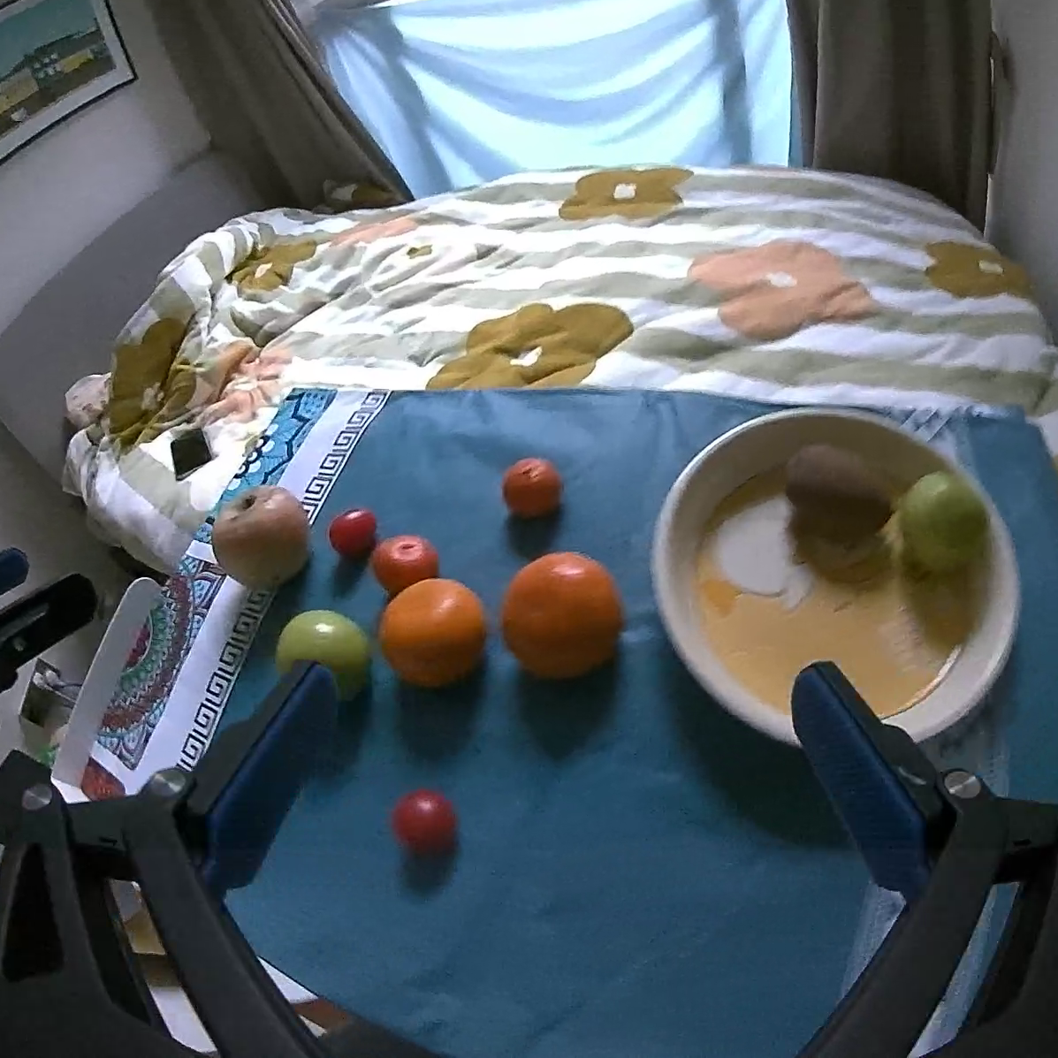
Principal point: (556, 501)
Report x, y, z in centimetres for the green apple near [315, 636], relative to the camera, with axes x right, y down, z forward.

(-12.8, 6.6, 26.0)

